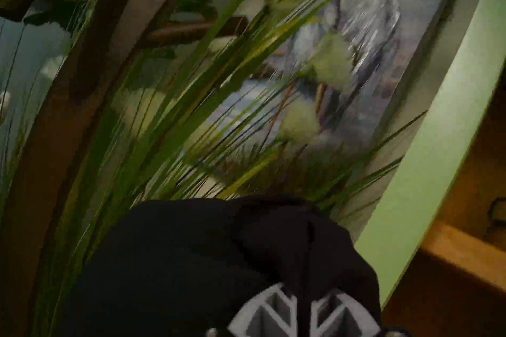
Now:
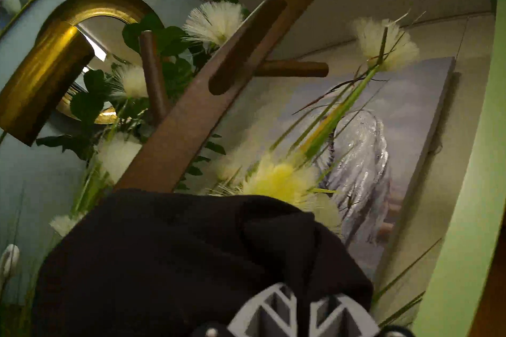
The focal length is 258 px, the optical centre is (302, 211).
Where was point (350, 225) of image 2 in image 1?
[356, 81]
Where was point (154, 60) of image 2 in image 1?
out of view
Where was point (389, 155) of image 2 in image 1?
[401, 16]
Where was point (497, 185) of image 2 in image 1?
out of view
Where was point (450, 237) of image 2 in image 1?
[471, 32]
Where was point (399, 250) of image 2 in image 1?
[403, 107]
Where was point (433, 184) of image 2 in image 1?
[443, 48]
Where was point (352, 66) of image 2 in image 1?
out of view
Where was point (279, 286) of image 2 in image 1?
on the gripper
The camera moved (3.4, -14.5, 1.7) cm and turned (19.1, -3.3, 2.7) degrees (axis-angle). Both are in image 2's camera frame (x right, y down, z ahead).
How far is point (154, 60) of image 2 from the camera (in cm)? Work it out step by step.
Same point in image 1: out of view, so can't triangulate
Depth by eye ≈ 30.8 cm
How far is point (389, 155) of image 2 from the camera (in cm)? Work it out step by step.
Same point in image 1: (401, 16)
Lens distortion: too large to triangulate
Depth by eye ≈ 71.5 cm
